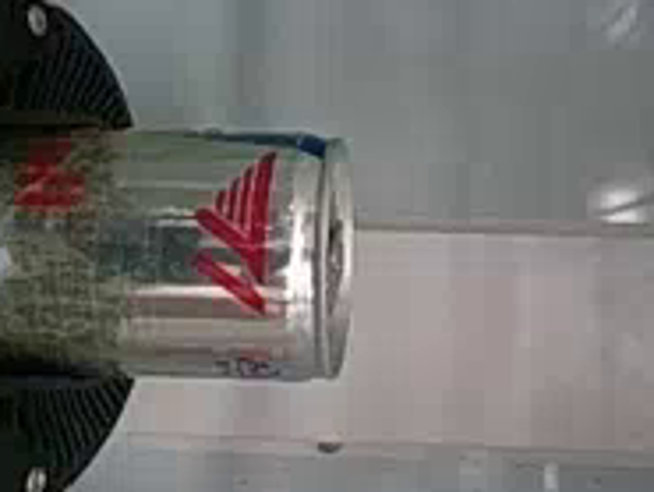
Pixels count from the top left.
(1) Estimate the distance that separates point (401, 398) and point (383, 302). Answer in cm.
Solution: I get 3.8 cm.
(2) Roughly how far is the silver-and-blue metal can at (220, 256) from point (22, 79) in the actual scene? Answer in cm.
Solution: They're about 5.1 cm apart.
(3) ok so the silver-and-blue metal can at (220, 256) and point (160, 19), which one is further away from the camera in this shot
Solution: Point (160, 19) lies farther out.
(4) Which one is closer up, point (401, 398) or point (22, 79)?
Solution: That would be point (22, 79).
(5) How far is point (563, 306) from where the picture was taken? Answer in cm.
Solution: It's about 29.2 cm away.
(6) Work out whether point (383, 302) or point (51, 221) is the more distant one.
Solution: Point (383, 302), it's more distant.
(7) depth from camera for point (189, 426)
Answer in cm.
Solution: Maybe 30.4 cm.
